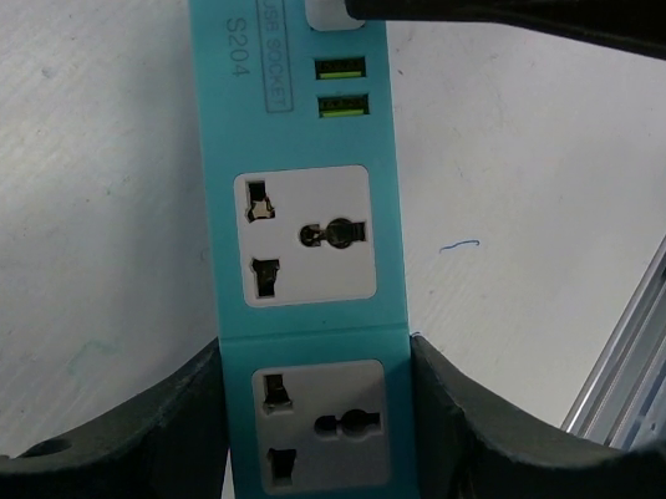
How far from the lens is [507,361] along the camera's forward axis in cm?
23.2

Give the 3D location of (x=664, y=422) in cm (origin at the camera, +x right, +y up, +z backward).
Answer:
(21.9, -11.5, -30.7)

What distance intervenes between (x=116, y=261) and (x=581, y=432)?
10.47 inches

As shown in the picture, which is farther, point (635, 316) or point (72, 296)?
point (635, 316)

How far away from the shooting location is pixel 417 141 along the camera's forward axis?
0.627 ft

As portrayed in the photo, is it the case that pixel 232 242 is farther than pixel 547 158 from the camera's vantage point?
No

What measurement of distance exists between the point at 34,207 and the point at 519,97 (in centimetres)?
19.4

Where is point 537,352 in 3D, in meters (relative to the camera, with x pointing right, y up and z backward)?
(0.105, -0.053, -0.243)

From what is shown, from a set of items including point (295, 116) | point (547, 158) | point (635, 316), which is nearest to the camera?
point (295, 116)

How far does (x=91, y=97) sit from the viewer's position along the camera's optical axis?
0.135 meters

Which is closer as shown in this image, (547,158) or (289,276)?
(289,276)

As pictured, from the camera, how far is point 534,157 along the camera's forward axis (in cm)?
22.6

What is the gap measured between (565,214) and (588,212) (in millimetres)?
20

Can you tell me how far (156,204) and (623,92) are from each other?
0.248m

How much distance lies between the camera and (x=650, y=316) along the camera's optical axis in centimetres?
29.2

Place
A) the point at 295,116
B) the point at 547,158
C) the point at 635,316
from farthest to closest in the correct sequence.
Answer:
the point at 635,316
the point at 547,158
the point at 295,116

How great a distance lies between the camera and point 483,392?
0.313ft

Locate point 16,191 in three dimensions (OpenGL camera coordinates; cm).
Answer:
(-8.2, 1.5, -12.8)

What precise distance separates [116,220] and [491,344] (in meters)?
0.169

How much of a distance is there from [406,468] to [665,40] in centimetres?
11.0

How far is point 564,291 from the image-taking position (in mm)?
249

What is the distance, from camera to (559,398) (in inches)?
10.14

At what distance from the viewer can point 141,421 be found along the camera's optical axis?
3.33 inches
